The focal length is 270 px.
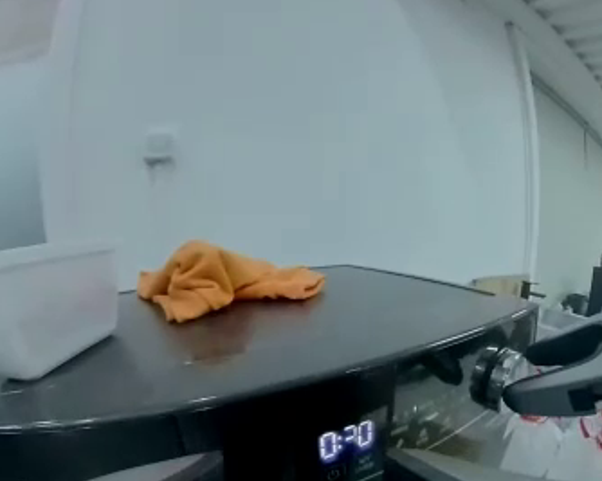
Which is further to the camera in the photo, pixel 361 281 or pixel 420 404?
pixel 361 281

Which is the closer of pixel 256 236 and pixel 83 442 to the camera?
pixel 83 442

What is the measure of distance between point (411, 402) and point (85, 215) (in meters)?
0.945

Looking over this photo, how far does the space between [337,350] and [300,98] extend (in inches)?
37.78

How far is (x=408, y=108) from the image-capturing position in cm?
109.5

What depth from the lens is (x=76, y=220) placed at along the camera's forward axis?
716mm

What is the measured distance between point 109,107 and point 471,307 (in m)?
1.037

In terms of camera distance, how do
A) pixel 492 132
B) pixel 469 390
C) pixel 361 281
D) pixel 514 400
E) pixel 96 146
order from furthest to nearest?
pixel 492 132
pixel 96 146
pixel 361 281
pixel 469 390
pixel 514 400

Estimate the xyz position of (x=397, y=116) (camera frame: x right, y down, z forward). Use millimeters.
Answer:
(375, -514, 1077)

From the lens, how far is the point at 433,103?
1.143 m

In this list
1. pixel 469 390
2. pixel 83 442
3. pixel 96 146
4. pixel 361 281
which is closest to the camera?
pixel 83 442

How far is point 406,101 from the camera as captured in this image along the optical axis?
1.094 meters

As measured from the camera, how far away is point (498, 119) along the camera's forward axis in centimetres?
132.2

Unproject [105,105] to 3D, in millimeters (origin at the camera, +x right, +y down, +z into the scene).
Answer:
(-587, -449, 748)

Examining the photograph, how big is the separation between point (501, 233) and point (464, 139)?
0.560 meters

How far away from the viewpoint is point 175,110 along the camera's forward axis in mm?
820

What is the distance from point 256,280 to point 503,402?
318 mm

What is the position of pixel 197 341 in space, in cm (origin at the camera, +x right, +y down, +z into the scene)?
(-8.8, 8.0, 20.8)

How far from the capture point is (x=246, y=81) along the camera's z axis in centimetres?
88.8

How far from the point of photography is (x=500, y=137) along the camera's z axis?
132.3 cm

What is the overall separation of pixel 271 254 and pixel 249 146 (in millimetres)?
357

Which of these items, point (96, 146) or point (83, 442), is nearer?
point (83, 442)

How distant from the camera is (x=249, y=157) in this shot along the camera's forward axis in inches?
35.19
